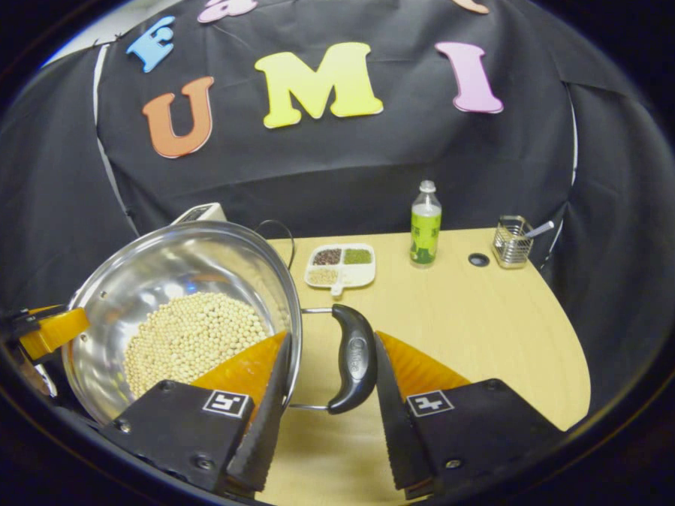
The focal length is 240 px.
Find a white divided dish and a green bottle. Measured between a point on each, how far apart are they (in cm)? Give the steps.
White divided dish: at (341, 275), depth ≈ 53.1 cm
Green bottle: at (427, 208), depth ≈ 44.7 cm
Difference in the image plane ≈ 23.3 cm
Depth difference = 53.1 - 44.7 = 8.4 cm
Distance = sqrt(difference in the image plane^2 + depth difference^2) = sqrt(23.3^2 + 8.4^2) = 24.8 cm
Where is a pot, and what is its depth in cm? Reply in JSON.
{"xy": [194, 257], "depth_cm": 24.3}
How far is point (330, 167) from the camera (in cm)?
70.3
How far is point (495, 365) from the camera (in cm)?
26.7
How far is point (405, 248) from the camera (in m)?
0.605
